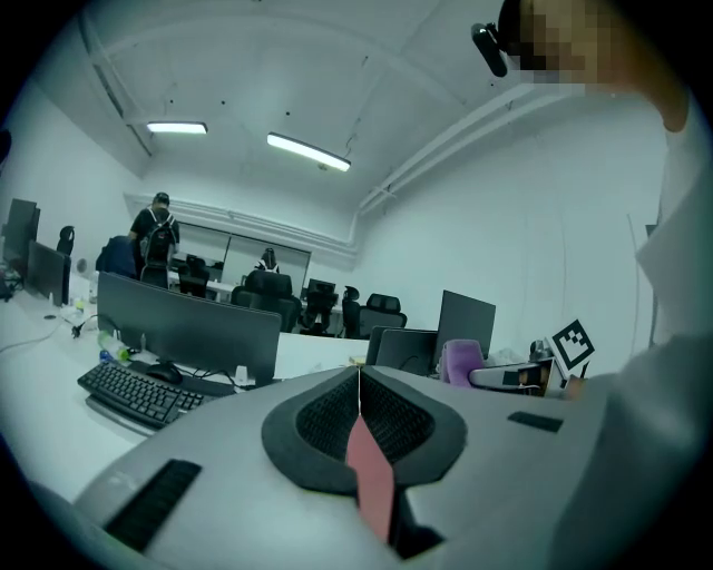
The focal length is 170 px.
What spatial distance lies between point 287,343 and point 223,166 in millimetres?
3837

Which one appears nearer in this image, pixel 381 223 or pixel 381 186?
pixel 381 186

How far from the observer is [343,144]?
2217 mm

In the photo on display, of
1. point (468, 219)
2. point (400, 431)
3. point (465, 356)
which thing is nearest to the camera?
point (400, 431)

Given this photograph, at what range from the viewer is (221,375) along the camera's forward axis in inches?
17.34

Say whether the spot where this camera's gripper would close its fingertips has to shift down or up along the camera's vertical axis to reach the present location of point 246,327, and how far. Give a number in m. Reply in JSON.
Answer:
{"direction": "down", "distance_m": 0.087}

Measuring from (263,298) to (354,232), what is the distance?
2.585 metres

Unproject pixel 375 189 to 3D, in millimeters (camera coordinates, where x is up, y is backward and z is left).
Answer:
(1555, -2520, -301)

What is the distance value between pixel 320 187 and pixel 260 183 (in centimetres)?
122.2

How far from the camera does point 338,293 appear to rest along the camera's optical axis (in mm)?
3745

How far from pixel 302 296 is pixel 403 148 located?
10.869 feet

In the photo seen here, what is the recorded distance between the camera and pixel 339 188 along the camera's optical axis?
130.26 inches

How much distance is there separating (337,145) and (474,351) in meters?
3.156

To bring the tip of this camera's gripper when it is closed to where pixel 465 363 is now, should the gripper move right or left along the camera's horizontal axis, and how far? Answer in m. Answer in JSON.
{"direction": "right", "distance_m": 0.165}

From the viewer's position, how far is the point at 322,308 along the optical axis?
110.50 inches

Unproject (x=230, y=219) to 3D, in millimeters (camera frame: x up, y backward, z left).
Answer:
(1286, -2734, 2511)

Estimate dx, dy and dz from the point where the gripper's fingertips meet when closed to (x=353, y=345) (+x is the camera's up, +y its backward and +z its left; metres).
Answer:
(-0.379, -1.044, 0.035)

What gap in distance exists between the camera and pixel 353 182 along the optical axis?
3043 millimetres

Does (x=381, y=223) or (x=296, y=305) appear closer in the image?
(x=296, y=305)

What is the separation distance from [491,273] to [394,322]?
3.325 ft

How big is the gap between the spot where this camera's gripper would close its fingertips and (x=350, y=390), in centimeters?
2.4

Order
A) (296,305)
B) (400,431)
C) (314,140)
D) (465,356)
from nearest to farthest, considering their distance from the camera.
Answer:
(400,431) → (465,356) → (296,305) → (314,140)

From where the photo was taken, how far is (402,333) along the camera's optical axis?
70.9 cm

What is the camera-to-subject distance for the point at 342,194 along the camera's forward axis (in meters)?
3.429

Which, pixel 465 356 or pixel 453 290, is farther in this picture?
pixel 453 290

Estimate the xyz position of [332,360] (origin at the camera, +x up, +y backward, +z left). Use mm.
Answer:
(-404, -852, 134)

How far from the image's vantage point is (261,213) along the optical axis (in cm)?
280.6
